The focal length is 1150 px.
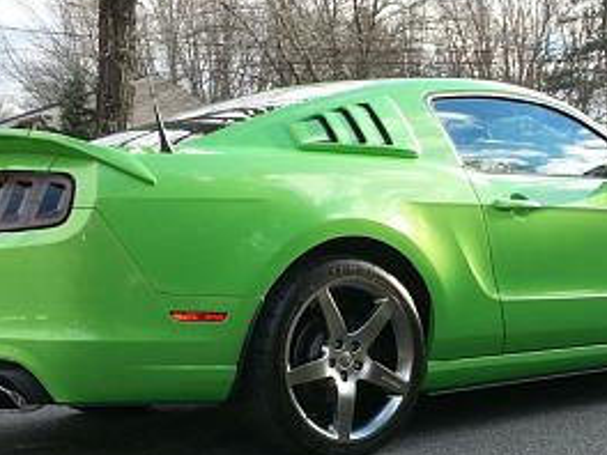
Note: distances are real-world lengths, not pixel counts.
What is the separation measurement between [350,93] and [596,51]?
3461 cm

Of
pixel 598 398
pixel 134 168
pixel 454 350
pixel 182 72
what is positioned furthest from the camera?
pixel 182 72

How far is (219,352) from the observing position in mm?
4139

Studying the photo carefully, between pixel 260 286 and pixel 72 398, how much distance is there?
767mm

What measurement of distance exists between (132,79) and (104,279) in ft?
29.4

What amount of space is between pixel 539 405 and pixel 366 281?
158 centimetres

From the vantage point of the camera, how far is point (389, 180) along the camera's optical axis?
4.64 meters

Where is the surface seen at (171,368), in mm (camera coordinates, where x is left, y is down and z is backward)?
(465, 500, -4076)

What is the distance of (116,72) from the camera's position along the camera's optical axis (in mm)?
12430

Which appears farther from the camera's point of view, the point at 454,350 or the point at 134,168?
the point at 454,350

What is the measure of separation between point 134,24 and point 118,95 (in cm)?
78

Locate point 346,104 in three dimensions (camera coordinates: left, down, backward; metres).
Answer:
(-0.18, -0.51, -4.84)

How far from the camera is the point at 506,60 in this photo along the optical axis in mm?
33308

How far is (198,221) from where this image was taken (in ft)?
13.4

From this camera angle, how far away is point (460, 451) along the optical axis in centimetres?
455

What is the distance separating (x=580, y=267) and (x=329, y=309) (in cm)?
146

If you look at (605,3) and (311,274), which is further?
(605,3)

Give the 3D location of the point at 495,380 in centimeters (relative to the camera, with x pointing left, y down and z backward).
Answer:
(-84, 67, -498)

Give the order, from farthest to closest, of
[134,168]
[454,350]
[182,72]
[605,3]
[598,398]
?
[605,3]
[182,72]
[598,398]
[454,350]
[134,168]

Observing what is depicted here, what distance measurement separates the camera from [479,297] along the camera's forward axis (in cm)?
481

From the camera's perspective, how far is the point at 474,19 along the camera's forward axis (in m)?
32.5

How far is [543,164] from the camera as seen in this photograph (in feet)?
17.5
